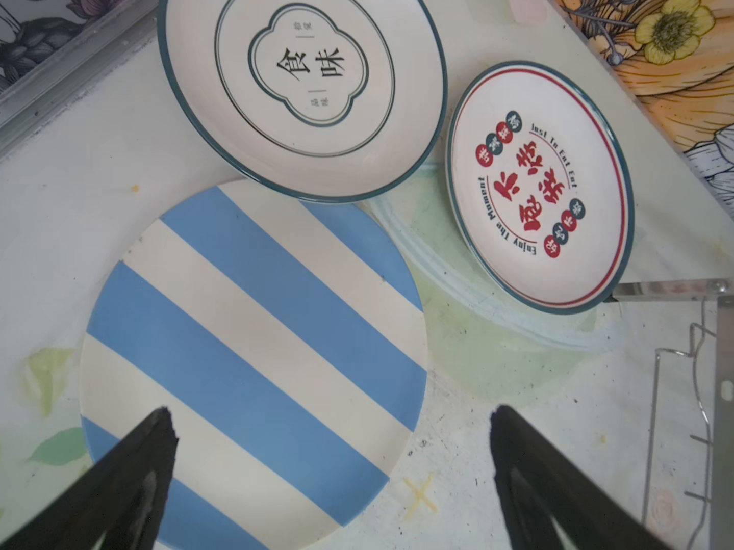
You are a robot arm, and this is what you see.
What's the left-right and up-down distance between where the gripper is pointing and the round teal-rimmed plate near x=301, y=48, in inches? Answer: 1 inch to the left / 3 inches up
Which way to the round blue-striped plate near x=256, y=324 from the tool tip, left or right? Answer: left
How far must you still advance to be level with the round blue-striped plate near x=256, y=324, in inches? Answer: 4 inches
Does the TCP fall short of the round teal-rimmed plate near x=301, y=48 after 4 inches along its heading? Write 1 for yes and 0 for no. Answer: 1
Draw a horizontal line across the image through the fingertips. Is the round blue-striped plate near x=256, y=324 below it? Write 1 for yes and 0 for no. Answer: 0
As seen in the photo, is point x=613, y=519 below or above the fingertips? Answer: below
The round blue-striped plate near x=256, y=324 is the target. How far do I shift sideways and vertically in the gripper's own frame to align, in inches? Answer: 2 inches left, 2 inches down
